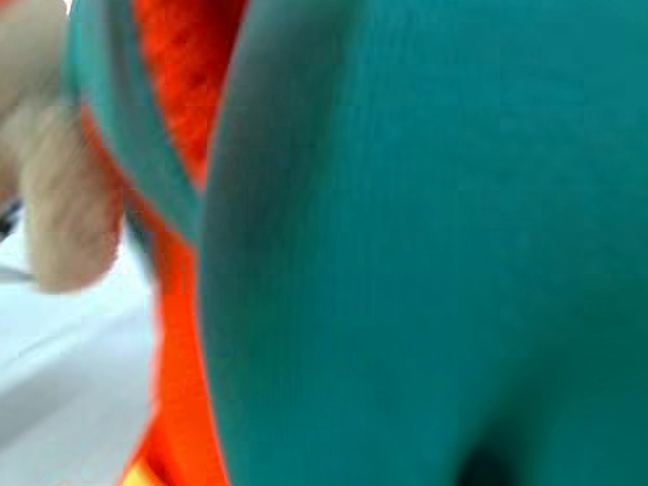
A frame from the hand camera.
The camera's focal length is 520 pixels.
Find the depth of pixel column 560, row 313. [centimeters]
Close to 5.3 cm.
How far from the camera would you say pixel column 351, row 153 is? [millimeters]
Pixel column 351, row 153 sits about 59 mm away.
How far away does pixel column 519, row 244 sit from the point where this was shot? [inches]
Pixel column 519, row 244 sits about 2.0 in away.
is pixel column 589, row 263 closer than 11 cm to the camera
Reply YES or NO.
YES
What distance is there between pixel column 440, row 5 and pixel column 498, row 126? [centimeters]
Approximately 1.4 cm.
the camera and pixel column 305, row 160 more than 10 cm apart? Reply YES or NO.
NO
